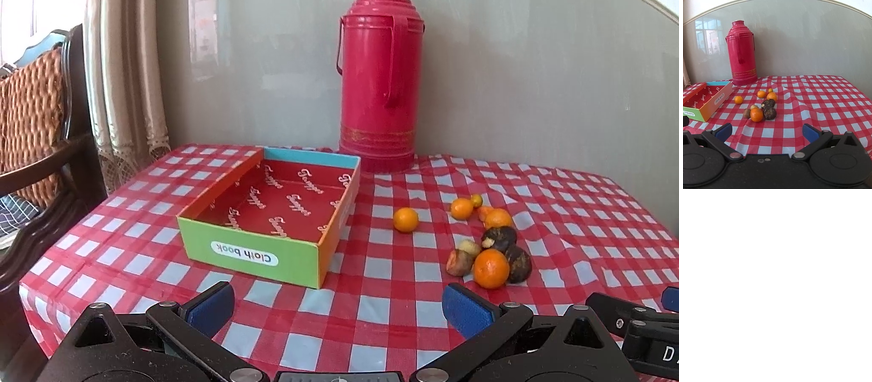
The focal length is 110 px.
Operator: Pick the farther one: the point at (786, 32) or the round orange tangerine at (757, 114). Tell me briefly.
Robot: The point at (786, 32) is further away.
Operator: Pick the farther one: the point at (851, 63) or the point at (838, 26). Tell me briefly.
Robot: The point at (851, 63) is further away.
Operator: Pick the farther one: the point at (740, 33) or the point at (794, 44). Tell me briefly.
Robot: The point at (794, 44) is further away.
